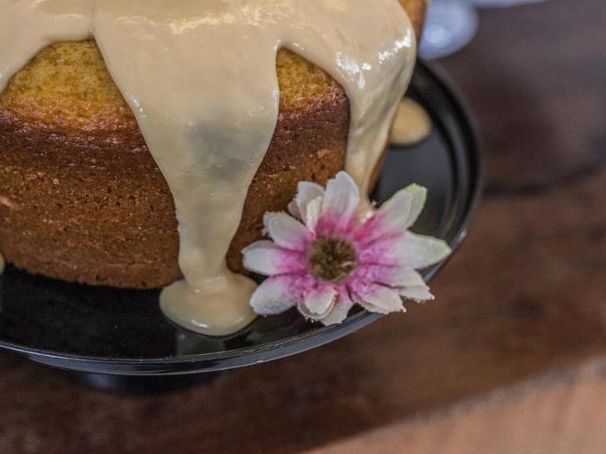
Measure longest side of the white and pink daisy flower at [342, 253]. A rough figure will do.
Estimated 8 cm.
How far from the camera would you say the white and pink daisy flower at [342, 253] is? A rough figure will do.
About 49 cm from the camera.
